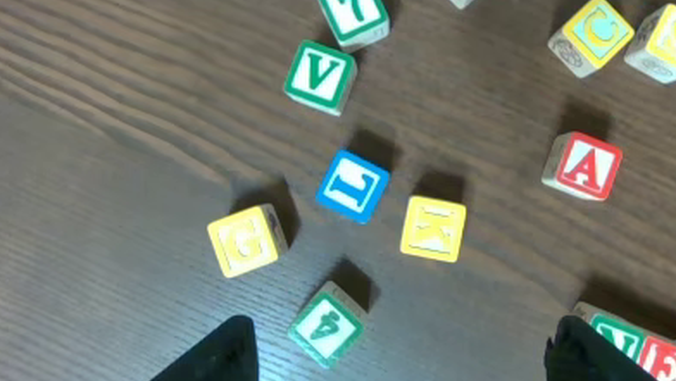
What is the Euclidean distance between the blue cube at column 354, row 185 and the surface at column 628, row 333, in cm? A rough figure will do.
Looks like 16 cm.

is the blue cube at column 354, row 185 further away than 20 cm from cam
(yes/no)
Yes

Give the depth of the surface at column 390, row 106 relative to the camera. Give it in cm. A rough figure will do.
I'd say 32 cm.

How far does the camera sit from the surface at column 632, row 68, in cm? A rough figure will do.
31 cm or so.

Calculate the distance from the surface at column 168, row 199 to the surface at column 549, row 262. Give it in cm. A rough figure will do.
About 22 cm.

Taking depth into account, what's the distance between the surface at column 390, row 106 and the surface at column 152, row 16, in cm? A rough figure will do.
My estimate is 15 cm.

